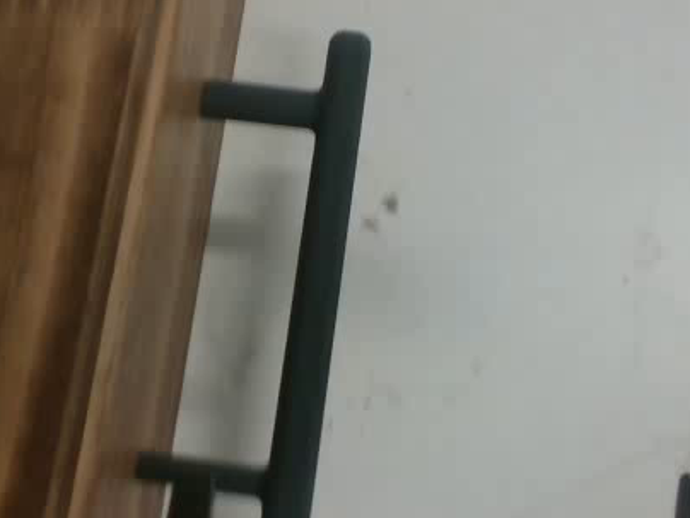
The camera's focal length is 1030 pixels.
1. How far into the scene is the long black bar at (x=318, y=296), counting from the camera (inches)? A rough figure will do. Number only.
13
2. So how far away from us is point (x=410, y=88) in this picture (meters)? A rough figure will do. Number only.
0.43
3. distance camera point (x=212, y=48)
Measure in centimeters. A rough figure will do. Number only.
35
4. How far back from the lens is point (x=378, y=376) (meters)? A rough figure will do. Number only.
0.39
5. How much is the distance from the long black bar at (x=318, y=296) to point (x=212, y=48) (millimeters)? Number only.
93
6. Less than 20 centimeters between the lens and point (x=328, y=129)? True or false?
false
